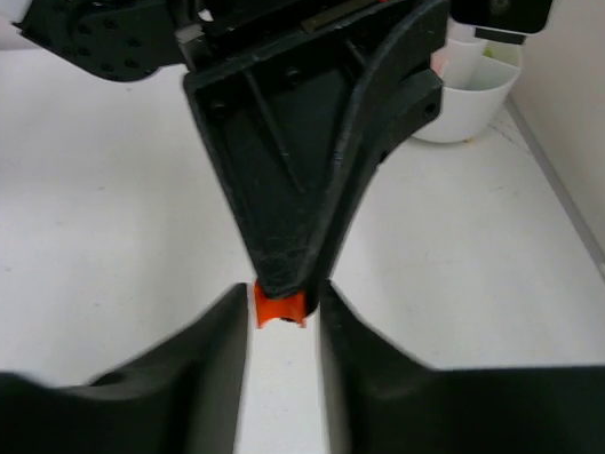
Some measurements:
In this picture, how far from the camera is the point at (x=336, y=76)? Answer in mm. A rough figure will do. Just the number. 164
How far away does the point at (x=335, y=162) sit from the point where this was shot? Answer in mm. A rough figure will do. Just the number. 151
Give the 3D distance separating the point at (x=186, y=15) and the point at (x=336, y=76). Answer in mm. A rough figure will do. Just the number. 97
340 mm — is the point at (x=186, y=15) closer than that to the camera? (Y/N) Y
